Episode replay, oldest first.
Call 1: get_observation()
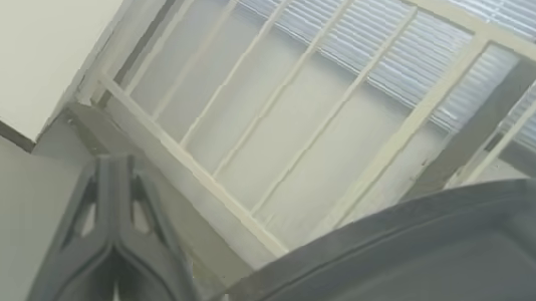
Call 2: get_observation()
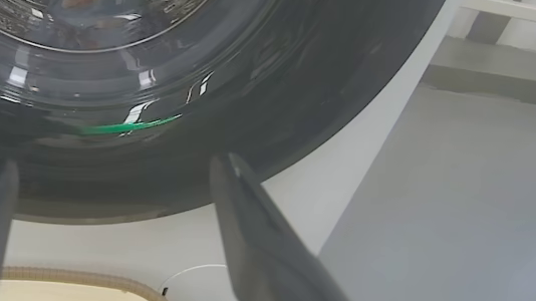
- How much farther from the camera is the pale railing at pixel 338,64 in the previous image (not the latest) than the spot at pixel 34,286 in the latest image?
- 1.16 m
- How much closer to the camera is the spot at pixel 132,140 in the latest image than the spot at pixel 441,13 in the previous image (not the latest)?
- 1.13 m
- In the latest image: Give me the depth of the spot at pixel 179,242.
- 0.48 m
